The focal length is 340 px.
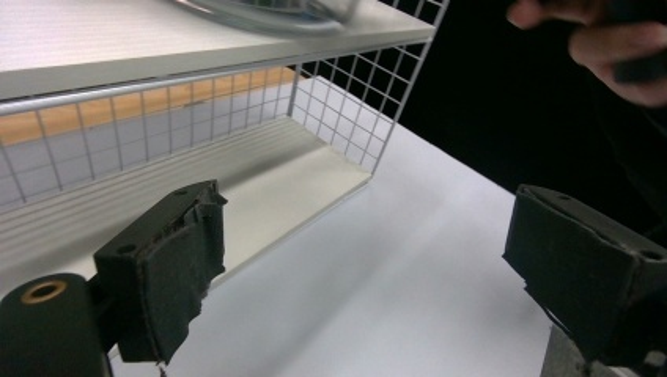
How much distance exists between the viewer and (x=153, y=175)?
33.7 cm

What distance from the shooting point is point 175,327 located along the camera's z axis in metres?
0.071

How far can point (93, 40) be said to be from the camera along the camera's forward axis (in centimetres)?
12.8

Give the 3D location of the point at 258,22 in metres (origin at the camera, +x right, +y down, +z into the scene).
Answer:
(-0.041, -0.092, 0.188)

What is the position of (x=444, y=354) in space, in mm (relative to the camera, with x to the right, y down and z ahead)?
(95, 143, 292)

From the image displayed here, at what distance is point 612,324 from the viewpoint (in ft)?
0.210

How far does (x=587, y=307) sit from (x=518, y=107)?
2.167 ft

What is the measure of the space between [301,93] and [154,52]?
0.462 meters

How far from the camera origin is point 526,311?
0.352 m

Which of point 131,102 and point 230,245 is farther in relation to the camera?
point 131,102

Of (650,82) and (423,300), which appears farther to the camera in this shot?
(423,300)

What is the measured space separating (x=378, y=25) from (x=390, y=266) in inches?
8.87

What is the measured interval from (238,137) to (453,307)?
30.9 cm

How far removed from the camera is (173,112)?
17.36 inches

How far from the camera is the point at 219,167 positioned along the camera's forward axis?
0.372m

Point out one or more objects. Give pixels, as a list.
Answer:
- basket (346,102)

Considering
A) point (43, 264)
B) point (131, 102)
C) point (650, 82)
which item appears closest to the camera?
point (650, 82)

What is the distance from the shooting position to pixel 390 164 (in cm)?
49.4
